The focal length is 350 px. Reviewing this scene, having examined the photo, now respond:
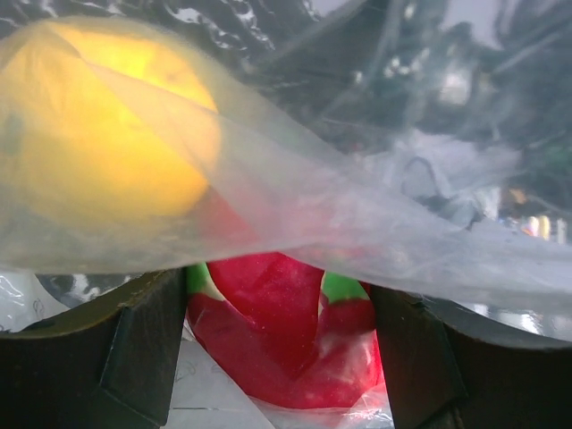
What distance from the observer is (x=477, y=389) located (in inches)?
2.50

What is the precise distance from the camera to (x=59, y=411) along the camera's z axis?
64 mm

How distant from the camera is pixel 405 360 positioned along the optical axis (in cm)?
10.1

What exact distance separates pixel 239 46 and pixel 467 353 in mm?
377

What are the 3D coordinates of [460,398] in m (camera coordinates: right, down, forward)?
(0.035, 0.036, 0.069)

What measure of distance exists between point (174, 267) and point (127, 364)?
42 millimetres

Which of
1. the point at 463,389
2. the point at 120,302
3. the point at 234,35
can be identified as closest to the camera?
the point at 463,389

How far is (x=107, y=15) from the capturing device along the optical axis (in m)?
0.28

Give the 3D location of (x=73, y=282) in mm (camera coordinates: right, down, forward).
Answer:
(-152, 46, 245)

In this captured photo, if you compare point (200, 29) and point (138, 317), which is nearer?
point (138, 317)

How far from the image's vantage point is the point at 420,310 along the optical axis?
3.55 inches

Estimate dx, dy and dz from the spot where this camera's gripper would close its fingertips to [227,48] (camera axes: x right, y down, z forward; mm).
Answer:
(-60, -194, 209)

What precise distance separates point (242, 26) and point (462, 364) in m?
0.40

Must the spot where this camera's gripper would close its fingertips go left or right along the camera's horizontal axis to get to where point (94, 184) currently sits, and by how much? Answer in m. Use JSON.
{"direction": "left", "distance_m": 0.079}

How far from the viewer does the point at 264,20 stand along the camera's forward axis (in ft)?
1.31

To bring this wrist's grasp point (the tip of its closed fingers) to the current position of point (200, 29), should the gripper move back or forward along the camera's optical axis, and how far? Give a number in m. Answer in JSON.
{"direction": "forward", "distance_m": 0.189}

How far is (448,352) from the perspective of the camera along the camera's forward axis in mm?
75

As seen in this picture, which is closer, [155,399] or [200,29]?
[155,399]

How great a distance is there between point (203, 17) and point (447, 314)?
0.36 m

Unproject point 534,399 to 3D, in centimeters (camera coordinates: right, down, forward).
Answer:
(3.9, 2.8, 5.4)

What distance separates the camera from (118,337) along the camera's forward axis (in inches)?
3.11

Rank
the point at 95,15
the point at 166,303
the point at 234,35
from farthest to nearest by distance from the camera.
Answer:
the point at 234,35
the point at 95,15
the point at 166,303

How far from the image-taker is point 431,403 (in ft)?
0.27

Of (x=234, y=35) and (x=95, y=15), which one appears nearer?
(x=95, y=15)

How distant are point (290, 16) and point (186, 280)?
1.332ft

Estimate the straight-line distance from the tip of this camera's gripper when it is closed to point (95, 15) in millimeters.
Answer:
263

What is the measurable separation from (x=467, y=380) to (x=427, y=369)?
0.02m
